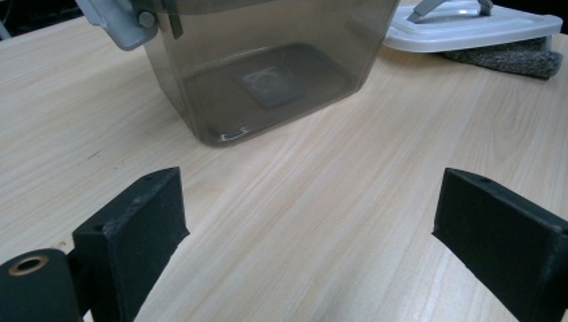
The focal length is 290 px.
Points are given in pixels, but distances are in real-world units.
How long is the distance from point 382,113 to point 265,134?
0.400ft

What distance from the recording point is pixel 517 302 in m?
0.07

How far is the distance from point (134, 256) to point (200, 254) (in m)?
0.13

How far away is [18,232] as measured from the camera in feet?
0.63

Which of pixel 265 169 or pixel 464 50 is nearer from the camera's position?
pixel 265 169

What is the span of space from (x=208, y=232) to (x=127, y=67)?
0.24m

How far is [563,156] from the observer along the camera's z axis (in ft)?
0.86

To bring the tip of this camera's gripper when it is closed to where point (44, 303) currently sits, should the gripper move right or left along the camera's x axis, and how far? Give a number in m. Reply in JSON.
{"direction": "left", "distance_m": 0.050}

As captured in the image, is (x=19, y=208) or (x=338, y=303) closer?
(x=338, y=303)

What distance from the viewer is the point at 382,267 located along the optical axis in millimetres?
188

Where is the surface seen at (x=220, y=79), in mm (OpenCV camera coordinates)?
(-43, -56, 201)

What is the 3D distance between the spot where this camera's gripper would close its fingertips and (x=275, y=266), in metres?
0.10

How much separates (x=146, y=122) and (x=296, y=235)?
0.571 ft

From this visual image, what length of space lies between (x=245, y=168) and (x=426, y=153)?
0.526ft

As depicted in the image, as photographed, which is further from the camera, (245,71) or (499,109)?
(499,109)

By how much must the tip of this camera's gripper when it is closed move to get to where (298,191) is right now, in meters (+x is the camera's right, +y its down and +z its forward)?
(0.001, 0.017, 0.113)

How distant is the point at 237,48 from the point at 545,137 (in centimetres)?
30.3

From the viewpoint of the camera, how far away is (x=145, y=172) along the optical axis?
0.23m

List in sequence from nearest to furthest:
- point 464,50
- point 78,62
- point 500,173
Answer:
point 500,173, point 78,62, point 464,50

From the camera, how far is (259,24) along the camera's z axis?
183 millimetres

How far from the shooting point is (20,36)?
0.36 meters

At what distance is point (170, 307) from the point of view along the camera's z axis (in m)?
0.17

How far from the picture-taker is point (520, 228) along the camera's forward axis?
6.7cm

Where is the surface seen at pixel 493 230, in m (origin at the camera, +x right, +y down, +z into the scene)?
(0.054, 0.018, 0.074)

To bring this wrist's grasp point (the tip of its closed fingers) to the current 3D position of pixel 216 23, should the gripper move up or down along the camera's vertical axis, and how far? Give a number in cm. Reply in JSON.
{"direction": "up", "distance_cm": 8.6}

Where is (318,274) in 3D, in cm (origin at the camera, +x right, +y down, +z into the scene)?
(2.2, 7.2, 18.3)

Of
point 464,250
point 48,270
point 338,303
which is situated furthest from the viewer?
point 338,303
